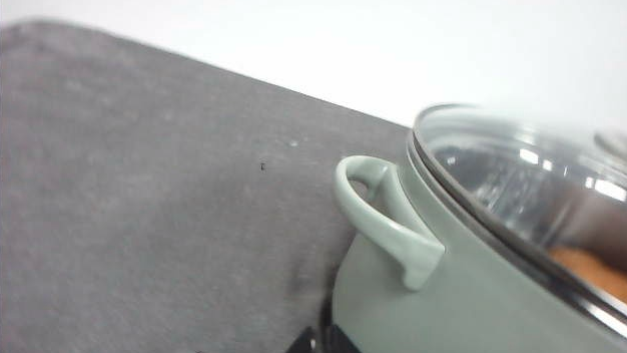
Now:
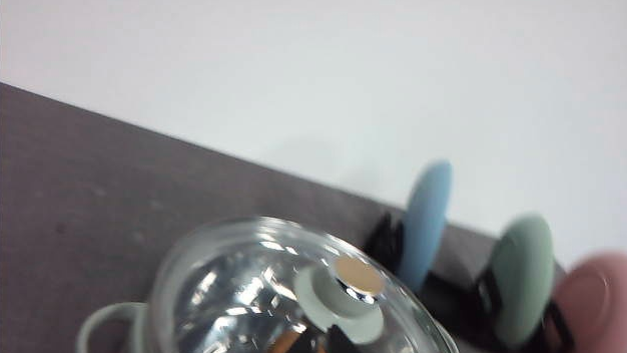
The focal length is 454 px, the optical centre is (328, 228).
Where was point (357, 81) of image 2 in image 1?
[557, 31]
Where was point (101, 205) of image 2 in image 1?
[295, 152]
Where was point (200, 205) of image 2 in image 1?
hidden
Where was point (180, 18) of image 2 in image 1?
out of view
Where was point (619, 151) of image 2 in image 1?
out of view
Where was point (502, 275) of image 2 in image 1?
out of view
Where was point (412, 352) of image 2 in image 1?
out of view
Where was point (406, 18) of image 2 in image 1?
out of view
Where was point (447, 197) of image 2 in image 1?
out of view
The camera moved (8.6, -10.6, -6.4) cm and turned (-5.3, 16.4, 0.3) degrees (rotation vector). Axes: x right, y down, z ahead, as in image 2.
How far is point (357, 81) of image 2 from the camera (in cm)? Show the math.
In image 1: (557, 31)
Lens distortion: small
Corrected for the turn = (557, 31) rotated by (5.3, -16.4, -0.3) degrees = (416, 0)
Shift in y = 0 - 81 = -81 px
Pixels from centre = 0 - 228 = -228 px
Depth = (focal length * move down - pixels from centre * move ahead) / shift = (454 * (-10.6) - (-228) * (-6.4)) / (-81) = (-4812.4 - 1459.2) / (-81) = -6271.6 / (-81) = 77.4 cm
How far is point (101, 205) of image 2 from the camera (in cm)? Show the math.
In image 1: (295, 152)
Lens distortion: small
Corrected for the turn = (295, 152) rotated by (5.3, -16.4, -0.3) degrees = (155, 102)
Shift in y = 102 - 205 = -103 px
Pixels from centre = 102 - 228 = -126 px
Depth = (focal length * move down - pixels from centre * move ahead) / shift = (454 * (-10.6) - (-126) * (-6.4)) / (-103) = (-4812.4 - 806.4) / (-103) = -5618.8 / (-103) = 54.6 cm
